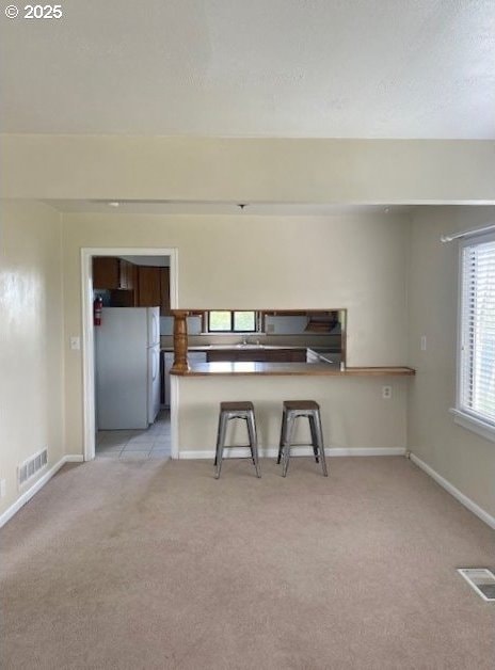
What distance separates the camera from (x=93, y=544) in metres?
2.70

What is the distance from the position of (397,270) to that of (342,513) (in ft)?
7.69

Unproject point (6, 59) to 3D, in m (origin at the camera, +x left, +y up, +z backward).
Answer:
(0.86, 0.98, -1.57)

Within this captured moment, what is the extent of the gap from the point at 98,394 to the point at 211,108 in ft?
13.3

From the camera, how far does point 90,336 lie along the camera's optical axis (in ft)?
13.7

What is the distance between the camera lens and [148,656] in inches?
71.8

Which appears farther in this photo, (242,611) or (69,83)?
(242,611)

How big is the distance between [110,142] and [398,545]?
2.80 meters

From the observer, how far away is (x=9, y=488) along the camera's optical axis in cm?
304

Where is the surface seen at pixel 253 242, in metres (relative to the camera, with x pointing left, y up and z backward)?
(-0.06, 0.87, -4.17)

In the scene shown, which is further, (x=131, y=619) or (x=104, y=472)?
(x=104, y=472)

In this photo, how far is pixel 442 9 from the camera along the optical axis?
132cm

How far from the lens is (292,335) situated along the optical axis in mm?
6660

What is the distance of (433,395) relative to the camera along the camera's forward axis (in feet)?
12.3

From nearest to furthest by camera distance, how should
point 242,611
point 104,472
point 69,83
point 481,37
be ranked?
point 481,37
point 69,83
point 242,611
point 104,472

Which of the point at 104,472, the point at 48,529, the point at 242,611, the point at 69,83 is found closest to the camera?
the point at 69,83

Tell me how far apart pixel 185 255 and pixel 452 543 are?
10.2ft

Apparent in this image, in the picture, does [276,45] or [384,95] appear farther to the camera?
[384,95]

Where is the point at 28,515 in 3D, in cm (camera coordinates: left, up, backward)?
(154, -127, -309)

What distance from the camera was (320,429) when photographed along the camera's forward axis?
12.6ft

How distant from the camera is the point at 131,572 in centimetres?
241

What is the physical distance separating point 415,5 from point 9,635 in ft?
9.37

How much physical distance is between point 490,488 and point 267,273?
2.49m
